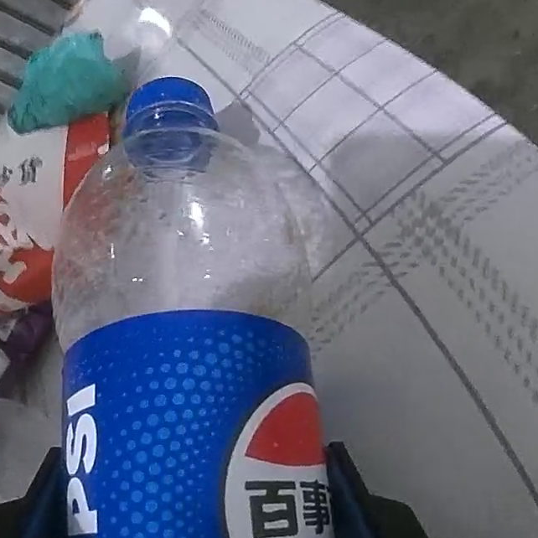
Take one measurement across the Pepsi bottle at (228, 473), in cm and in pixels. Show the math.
Actual span ≈ 4.9 cm
Opposite edges: (67, 478), (324, 471)
Span in pixels = sqrt((324 - 67)^2 + (478 - 471)^2) = 257 px
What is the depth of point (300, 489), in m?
0.089
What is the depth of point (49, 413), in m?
0.245
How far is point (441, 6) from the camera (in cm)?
65.2
